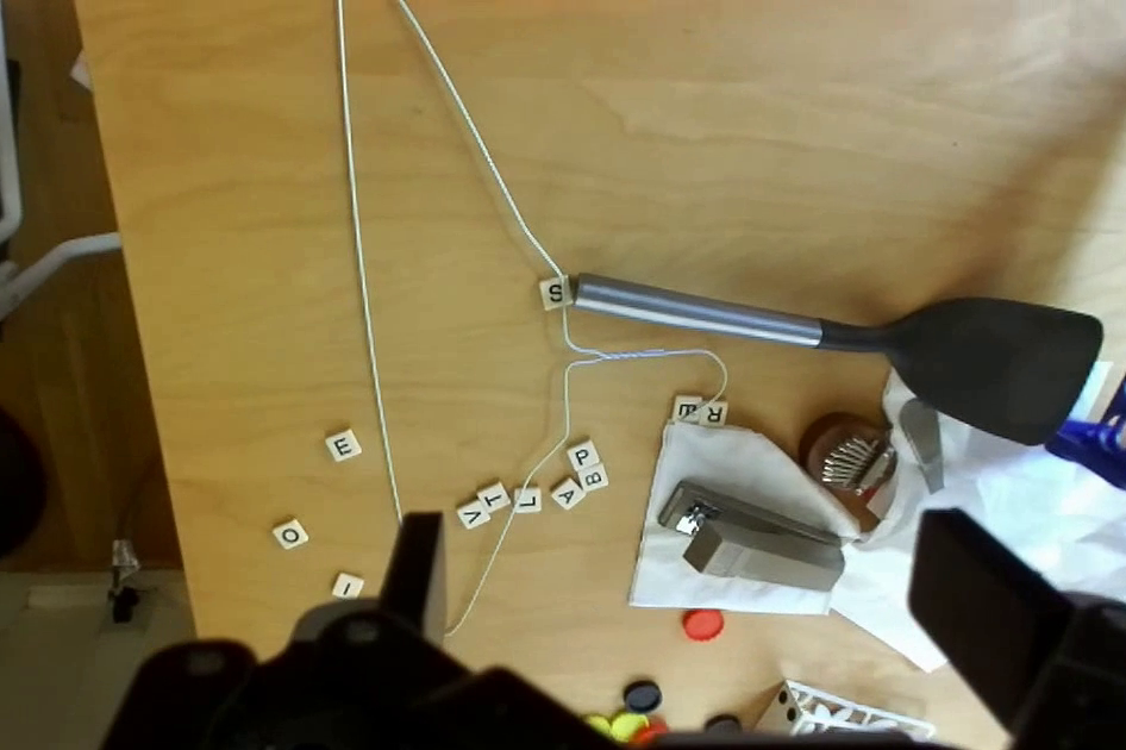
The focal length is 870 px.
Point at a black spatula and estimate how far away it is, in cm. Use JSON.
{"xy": [993, 355], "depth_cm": 56.8}
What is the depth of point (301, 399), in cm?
57.0
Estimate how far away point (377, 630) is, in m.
0.115
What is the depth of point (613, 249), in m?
0.544
